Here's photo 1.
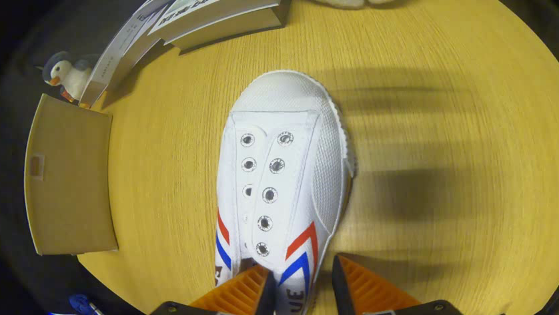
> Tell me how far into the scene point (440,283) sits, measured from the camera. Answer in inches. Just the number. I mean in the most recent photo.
4.4
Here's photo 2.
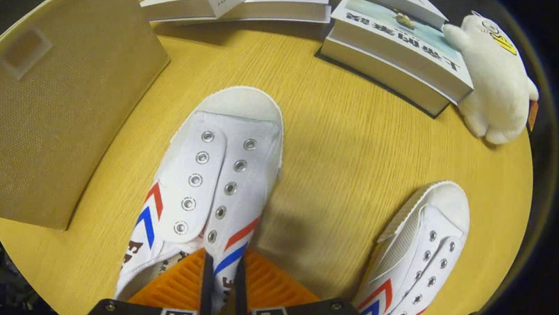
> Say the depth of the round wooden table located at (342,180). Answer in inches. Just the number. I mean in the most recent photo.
7.8
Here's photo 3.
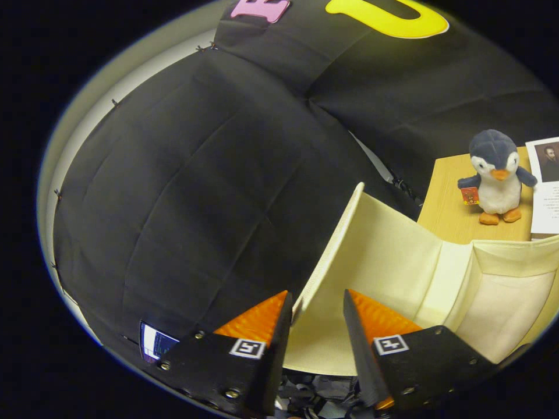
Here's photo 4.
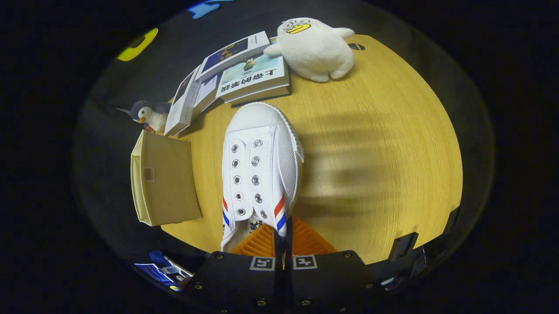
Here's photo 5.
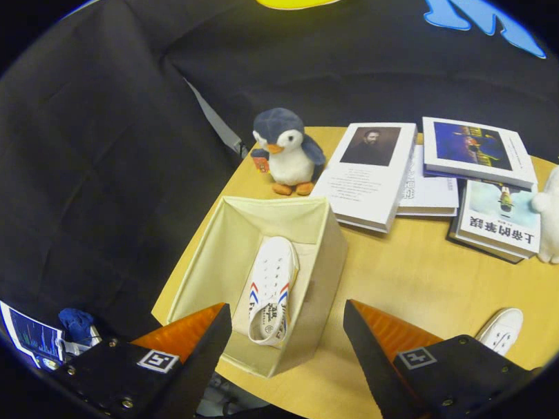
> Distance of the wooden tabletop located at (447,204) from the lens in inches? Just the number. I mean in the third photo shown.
15.0
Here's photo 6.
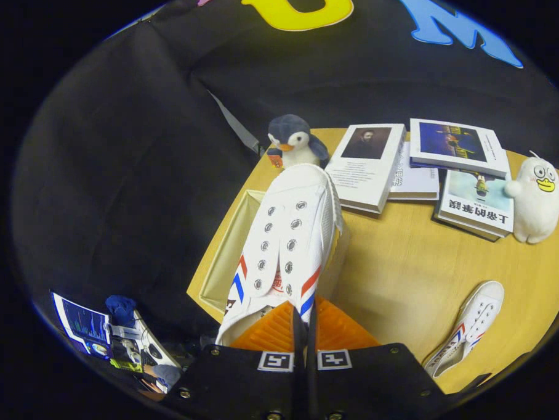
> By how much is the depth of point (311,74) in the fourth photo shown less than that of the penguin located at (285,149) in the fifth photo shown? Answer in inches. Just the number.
7.3
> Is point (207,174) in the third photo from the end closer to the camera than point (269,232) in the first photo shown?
No.
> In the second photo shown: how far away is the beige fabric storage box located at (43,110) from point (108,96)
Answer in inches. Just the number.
3.0
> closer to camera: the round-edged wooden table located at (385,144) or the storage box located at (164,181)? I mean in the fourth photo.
round-edged wooden table
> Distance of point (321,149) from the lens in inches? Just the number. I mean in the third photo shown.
30.4
